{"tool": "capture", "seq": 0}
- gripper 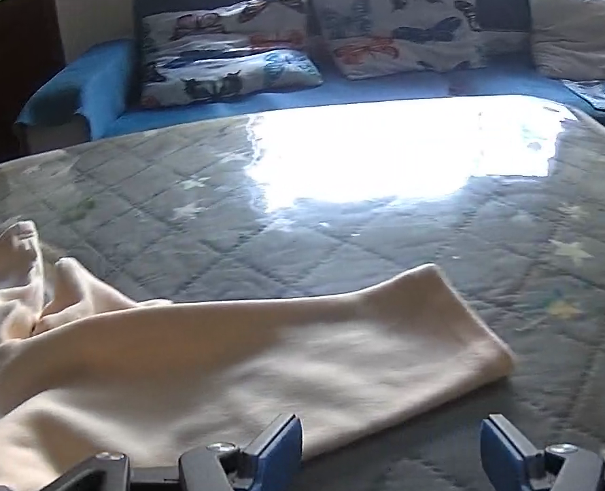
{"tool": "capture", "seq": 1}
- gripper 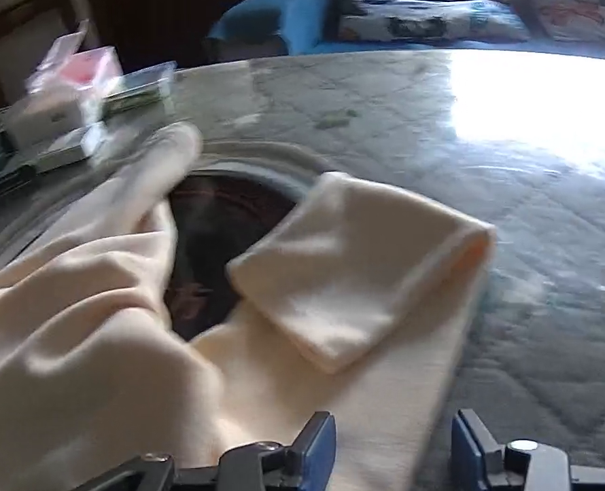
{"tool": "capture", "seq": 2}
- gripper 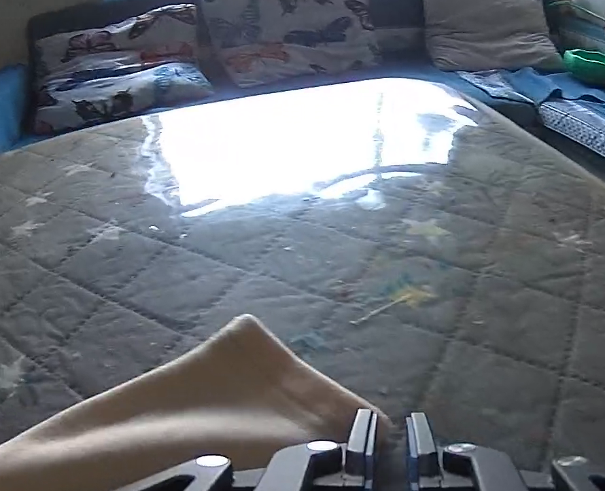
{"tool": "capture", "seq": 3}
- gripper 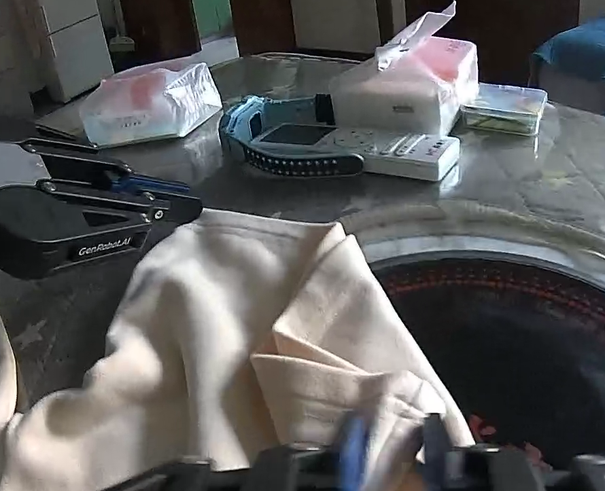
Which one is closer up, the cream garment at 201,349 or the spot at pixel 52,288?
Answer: the cream garment at 201,349
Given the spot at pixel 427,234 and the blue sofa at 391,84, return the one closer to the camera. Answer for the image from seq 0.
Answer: the spot at pixel 427,234
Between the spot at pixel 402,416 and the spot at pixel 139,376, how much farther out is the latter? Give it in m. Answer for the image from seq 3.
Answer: 0.07 m
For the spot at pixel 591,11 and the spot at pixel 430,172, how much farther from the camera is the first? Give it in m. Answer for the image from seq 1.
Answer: 1.14 m
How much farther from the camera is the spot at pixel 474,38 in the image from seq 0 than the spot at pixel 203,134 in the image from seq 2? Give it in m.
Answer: 1.36 m
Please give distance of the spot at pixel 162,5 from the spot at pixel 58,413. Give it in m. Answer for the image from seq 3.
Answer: 4.34 m
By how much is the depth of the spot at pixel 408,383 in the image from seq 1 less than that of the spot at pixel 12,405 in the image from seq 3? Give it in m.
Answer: 0.05 m
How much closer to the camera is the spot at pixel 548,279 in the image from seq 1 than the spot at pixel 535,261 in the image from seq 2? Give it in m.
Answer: 0.05 m
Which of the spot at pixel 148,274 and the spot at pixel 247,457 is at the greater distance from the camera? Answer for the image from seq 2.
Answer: the spot at pixel 148,274
